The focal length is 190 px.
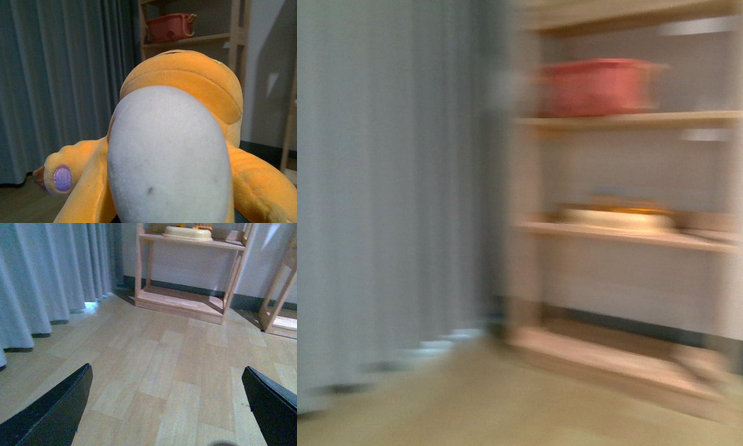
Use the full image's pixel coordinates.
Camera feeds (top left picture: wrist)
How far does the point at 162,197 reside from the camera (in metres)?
0.080

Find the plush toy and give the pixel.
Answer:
[177, 140]
